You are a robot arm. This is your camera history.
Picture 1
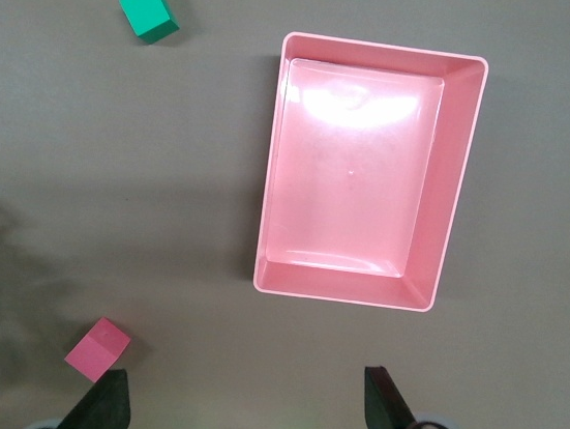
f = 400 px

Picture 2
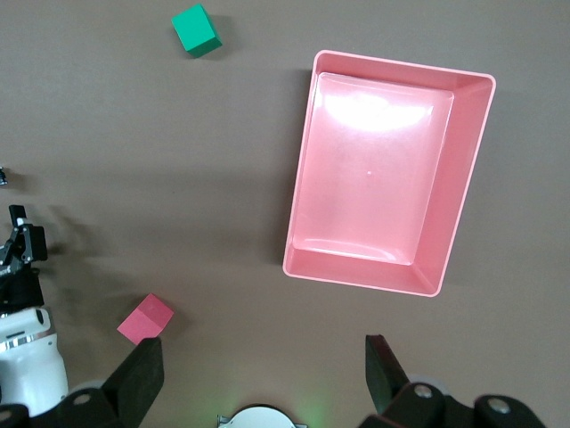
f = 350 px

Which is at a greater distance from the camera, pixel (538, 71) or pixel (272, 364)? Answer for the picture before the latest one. Pixel (272, 364)
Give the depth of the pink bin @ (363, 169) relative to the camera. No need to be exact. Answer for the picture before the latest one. 23 inches
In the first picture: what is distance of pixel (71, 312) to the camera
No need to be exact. 25 inches
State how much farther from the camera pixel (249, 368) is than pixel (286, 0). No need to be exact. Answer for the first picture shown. 4 inches
